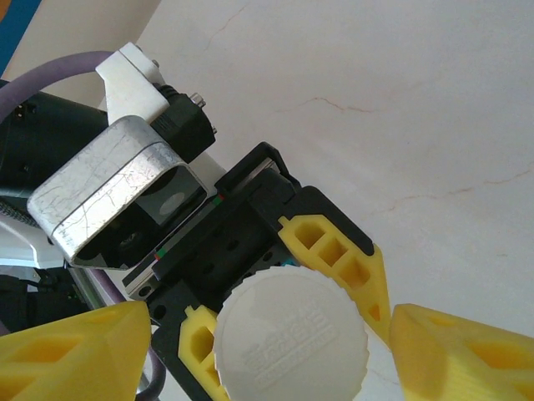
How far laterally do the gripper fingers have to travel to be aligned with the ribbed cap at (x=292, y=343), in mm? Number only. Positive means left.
-6
